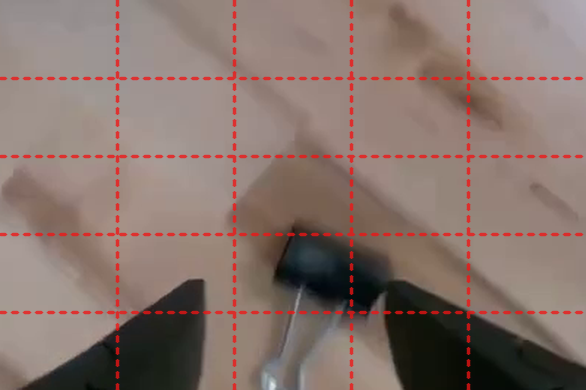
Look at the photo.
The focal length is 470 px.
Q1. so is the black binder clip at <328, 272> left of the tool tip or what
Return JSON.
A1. {"result": false}

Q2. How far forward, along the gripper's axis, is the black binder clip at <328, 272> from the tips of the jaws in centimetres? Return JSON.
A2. {"result_cm": 4.0}

